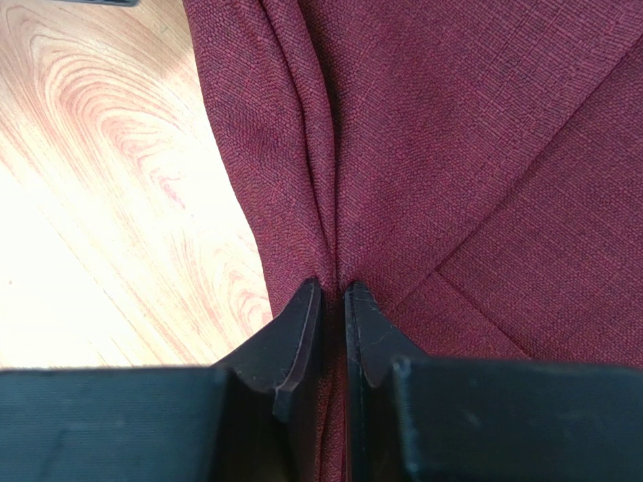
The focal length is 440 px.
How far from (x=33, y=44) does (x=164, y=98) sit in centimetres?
5.9

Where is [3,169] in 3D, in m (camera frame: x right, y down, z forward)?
(-0.135, -0.030, 0.186)

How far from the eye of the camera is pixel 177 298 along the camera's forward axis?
7.15 inches

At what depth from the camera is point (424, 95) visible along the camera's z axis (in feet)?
0.46

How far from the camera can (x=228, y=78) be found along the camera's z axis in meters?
0.14

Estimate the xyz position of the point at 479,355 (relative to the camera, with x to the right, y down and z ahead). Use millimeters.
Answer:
(57, 41, 156)

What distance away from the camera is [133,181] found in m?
0.17

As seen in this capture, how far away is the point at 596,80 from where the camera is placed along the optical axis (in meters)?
0.13

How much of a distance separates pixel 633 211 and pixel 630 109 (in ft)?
0.11

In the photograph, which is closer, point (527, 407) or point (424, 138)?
point (527, 407)

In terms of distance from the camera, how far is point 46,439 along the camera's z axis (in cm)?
3.2

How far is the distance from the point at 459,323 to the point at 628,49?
10.1 centimetres

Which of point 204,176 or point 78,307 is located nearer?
point 204,176

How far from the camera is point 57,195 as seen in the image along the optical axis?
0.18 meters

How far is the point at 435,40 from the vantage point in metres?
0.14

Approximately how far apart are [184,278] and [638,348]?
16.9 centimetres

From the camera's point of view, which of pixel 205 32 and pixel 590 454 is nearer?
pixel 590 454

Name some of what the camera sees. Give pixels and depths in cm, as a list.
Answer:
- napkin (533, 151): 13.7 cm
